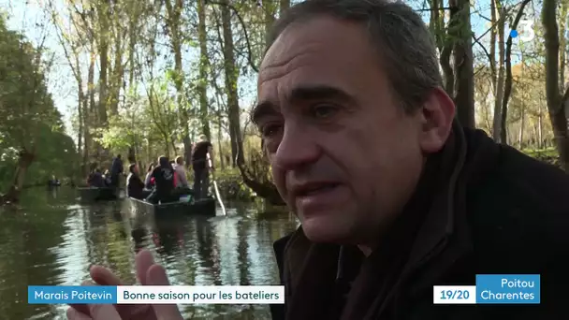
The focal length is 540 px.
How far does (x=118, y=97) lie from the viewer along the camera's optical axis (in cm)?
2136

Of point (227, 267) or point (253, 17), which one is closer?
point (227, 267)

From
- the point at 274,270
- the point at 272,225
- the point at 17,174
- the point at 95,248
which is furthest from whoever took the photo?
the point at 17,174

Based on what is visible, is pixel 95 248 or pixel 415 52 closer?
pixel 415 52

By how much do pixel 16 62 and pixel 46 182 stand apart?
1788 centimetres

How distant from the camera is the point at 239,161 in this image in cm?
949

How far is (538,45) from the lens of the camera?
6527 millimetres

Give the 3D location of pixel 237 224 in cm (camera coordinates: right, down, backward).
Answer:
(-72, 97, -815)

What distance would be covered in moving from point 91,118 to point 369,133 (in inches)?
1027

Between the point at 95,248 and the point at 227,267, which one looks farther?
the point at 95,248

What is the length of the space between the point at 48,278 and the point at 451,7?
3964 mm

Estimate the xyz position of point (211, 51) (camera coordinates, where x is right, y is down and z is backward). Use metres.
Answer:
(-1.02, -1.52, -7.58)

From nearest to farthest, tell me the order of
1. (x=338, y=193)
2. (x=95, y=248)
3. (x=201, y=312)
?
(x=338, y=193) < (x=201, y=312) < (x=95, y=248)

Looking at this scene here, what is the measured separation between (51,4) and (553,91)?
7727mm

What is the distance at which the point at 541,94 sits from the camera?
1340cm

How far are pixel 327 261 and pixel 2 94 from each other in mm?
13107

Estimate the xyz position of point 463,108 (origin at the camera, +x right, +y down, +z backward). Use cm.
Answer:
(101, -29, -303)

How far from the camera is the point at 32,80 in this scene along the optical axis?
1295 centimetres

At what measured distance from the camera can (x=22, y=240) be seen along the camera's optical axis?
7605 millimetres

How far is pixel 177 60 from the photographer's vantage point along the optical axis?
9859mm

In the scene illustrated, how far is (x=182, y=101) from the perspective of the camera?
434 inches

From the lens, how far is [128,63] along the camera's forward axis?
674 inches

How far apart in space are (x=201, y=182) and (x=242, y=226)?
2148 millimetres
